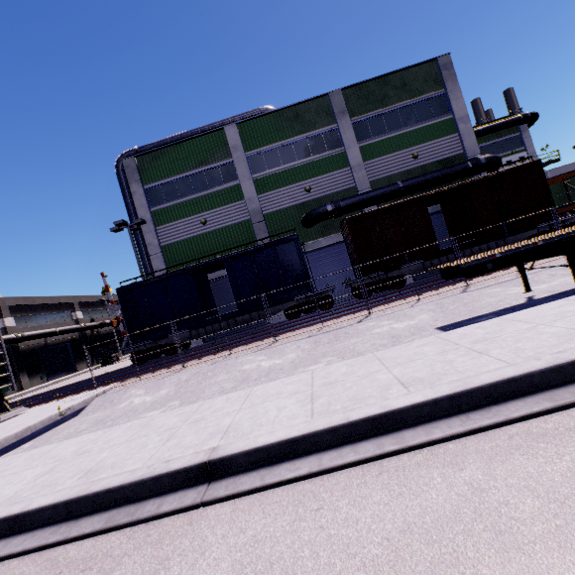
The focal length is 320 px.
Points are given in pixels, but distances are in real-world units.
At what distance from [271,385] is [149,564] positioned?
3.64 m

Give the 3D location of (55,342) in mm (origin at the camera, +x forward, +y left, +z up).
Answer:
(42700, 30627, -7235)

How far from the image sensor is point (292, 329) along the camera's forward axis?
14410 millimetres

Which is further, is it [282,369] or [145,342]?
[145,342]

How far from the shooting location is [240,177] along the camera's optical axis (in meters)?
23.4

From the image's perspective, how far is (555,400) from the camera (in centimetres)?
307

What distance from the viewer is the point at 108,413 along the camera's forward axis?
10722 millimetres

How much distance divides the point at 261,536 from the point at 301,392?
2.64 metres

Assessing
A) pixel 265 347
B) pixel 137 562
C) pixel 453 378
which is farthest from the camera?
pixel 265 347

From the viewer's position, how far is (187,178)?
24.0m

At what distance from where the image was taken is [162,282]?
18.7 meters

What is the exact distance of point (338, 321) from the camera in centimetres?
1355

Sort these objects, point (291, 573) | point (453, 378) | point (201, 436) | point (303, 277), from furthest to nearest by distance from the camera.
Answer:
point (303, 277)
point (201, 436)
point (453, 378)
point (291, 573)

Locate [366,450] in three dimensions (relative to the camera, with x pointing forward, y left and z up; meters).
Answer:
(3.22, -0.81, -1.67)

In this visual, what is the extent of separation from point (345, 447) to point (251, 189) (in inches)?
868

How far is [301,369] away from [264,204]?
17017 mm

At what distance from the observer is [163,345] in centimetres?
1884

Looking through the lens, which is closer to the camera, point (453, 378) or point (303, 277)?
point (453, 378)

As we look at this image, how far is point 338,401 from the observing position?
14.0 feet

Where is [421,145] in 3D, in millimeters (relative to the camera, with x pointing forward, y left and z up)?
(22603, -9670, 10244)

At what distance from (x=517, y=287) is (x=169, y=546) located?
12530mm

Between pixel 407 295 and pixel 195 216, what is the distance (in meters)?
16.6

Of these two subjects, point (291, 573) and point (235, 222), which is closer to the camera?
point (291, 573)
